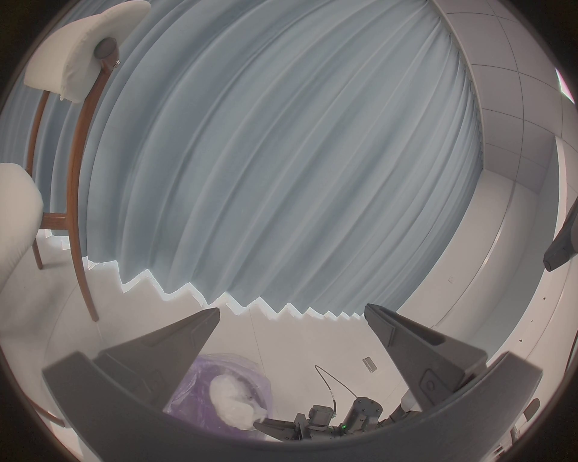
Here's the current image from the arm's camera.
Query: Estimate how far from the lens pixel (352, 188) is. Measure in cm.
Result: 68.4 centimetres
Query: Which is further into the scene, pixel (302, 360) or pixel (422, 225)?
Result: pixel (422, 225)
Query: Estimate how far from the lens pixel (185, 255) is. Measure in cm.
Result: 52.4 centimetres
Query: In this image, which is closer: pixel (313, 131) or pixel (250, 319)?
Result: pixel (313, 131)
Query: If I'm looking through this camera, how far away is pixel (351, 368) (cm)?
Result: 73.3 centimetres
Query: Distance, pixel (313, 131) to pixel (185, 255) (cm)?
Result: 63.3 centimetres
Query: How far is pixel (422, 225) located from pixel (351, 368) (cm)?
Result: 115.8 centimetres
